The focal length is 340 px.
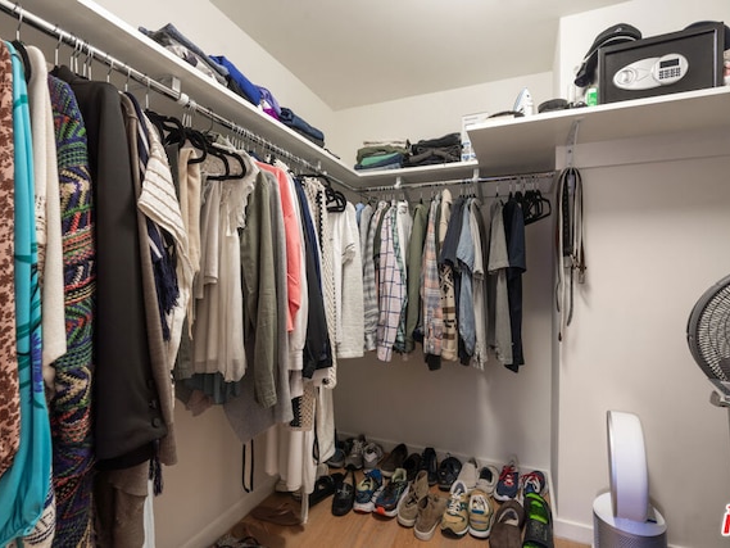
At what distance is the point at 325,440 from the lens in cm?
157

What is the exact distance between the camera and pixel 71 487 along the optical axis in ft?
1.99

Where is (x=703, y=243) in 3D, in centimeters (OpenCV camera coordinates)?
(139, -13, 135)

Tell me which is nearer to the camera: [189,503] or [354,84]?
[189,503]

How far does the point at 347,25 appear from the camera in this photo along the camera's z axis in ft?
5.58

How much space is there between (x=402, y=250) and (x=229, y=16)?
4.68 feet

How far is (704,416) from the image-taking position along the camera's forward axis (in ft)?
4.40

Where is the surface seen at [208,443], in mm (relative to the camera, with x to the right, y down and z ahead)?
(-697, 758, 1535)

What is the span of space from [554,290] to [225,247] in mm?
1574

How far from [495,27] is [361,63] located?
752 mm

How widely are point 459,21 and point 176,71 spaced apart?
1.36 m

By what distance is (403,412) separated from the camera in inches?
91.7

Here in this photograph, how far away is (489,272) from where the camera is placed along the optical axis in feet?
5.52

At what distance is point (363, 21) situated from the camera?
167 cm

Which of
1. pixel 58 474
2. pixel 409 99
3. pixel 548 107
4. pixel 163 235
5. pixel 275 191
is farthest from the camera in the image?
pixel 409 99

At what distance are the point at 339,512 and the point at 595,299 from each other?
1.61m

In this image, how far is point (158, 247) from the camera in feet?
2.31

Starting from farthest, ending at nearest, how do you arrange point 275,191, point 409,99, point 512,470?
point 409,99, point 512,470, point 275,191

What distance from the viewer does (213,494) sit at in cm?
157

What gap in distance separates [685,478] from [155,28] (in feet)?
9.13

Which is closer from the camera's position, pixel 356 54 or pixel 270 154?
pixel 270 154

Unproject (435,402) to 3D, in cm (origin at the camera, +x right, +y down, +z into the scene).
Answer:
(47, 85, 224)

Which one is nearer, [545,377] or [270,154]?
[270,154]
